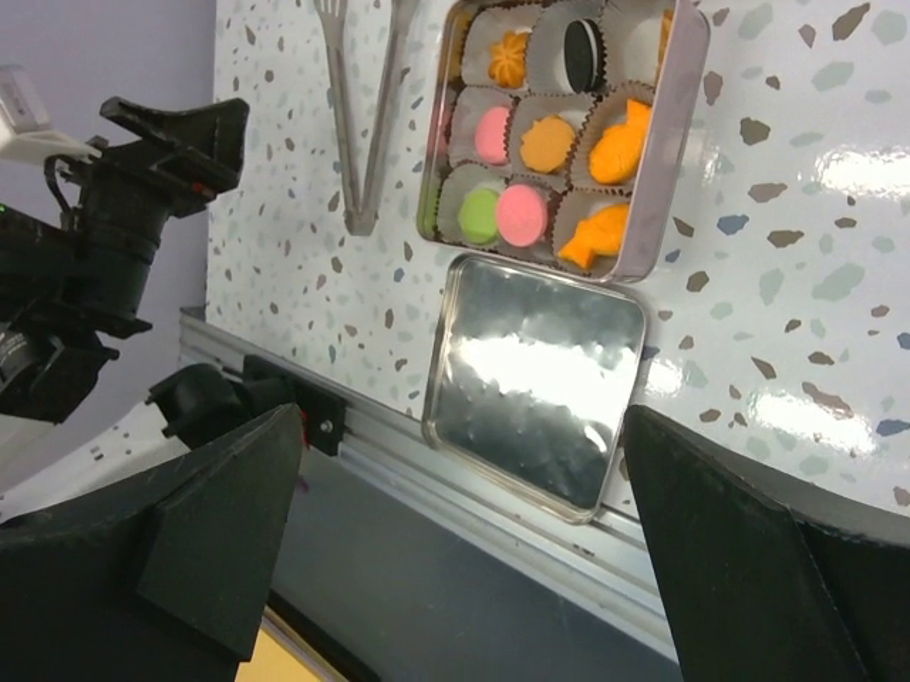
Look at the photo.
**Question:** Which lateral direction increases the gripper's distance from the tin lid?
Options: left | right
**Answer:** left

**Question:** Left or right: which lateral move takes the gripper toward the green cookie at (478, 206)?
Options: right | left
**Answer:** right

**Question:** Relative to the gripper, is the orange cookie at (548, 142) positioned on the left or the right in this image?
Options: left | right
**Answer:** right

